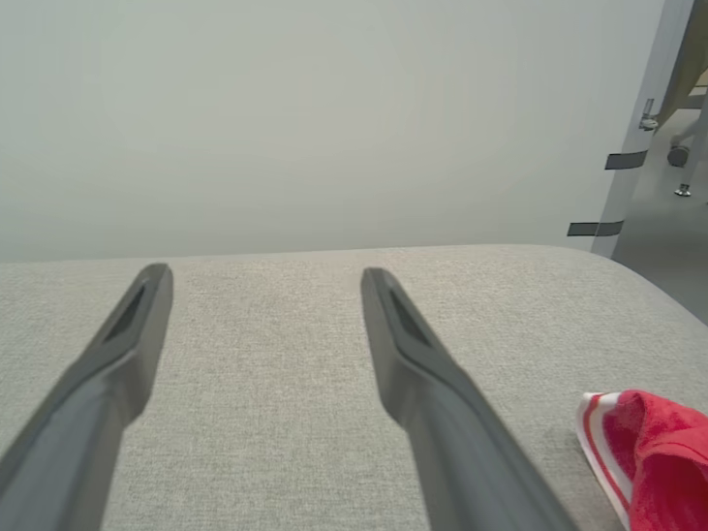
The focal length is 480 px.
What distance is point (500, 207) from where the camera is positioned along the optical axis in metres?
0.673

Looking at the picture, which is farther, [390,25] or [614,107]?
[614,107]

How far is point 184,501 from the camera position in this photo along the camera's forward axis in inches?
9.28

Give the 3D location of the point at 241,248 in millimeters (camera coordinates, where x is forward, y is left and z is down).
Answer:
(683, 163, -24)

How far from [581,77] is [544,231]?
7.90 inches

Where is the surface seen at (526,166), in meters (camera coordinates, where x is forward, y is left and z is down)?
(0.644, -0.209, -0.125)

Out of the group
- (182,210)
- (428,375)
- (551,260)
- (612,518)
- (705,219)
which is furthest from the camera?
(705,219)

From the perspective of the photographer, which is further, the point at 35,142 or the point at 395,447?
the point at 35,142

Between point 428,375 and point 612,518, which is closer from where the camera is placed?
point 428,375

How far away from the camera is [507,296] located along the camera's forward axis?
421 mm

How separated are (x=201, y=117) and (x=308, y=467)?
46.1cm

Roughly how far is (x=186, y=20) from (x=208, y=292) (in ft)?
1.101

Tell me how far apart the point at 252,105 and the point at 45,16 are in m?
0.273

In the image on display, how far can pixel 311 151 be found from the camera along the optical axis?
61.0 centimetres

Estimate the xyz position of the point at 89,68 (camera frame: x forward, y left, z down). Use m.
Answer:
(0.526, 0.325, -0.246)

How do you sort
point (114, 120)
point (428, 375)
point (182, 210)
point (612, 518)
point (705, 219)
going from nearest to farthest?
point (428, 375) < point (612, 518) < point (114, 120) < point (182, 210) < point (705, 219)

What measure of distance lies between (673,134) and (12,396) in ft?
7.587

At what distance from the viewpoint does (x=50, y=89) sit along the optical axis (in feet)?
1.758

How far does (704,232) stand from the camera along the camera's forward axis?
1.535 meters

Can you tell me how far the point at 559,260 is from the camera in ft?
1.638

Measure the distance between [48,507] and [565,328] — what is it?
1.263 ft

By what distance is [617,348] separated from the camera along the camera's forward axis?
379 millimetres

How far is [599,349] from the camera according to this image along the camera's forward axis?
0.375 meters
